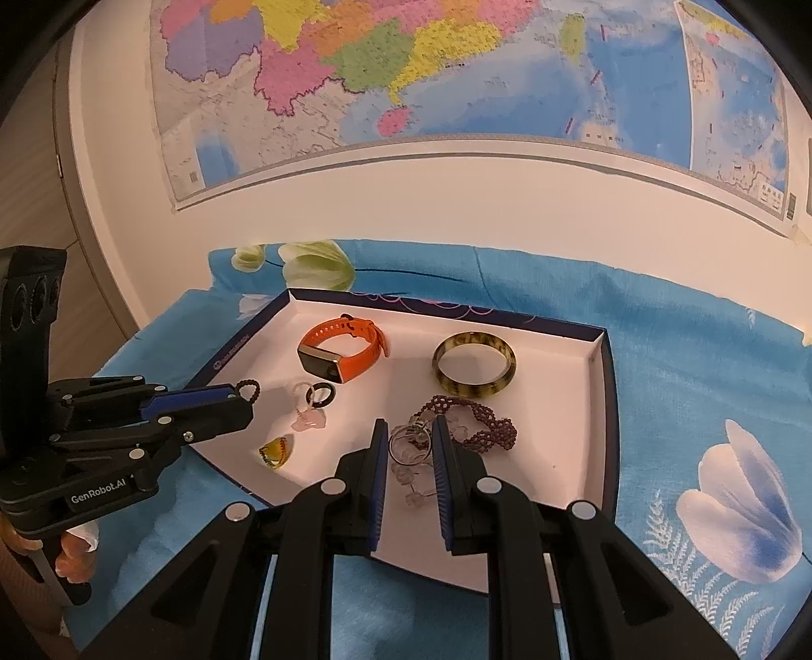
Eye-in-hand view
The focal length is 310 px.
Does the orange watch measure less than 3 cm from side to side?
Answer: no
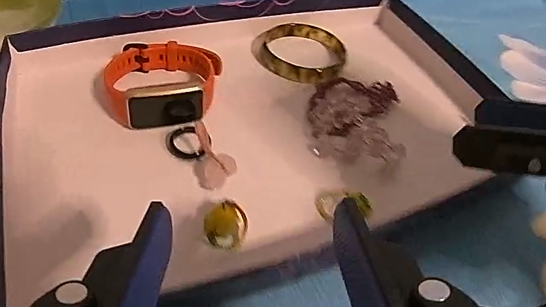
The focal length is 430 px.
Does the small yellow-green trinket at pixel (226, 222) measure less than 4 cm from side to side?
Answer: yes
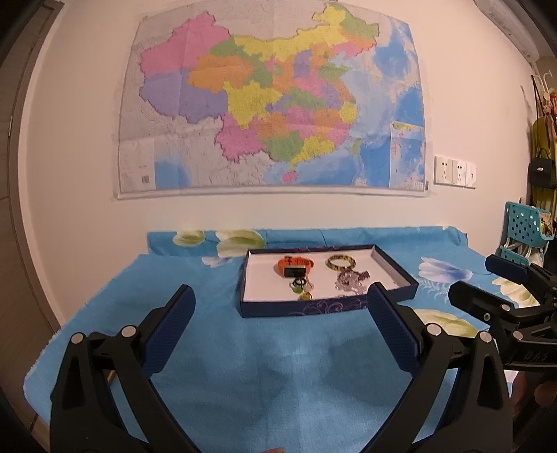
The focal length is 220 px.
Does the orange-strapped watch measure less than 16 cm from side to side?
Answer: yes
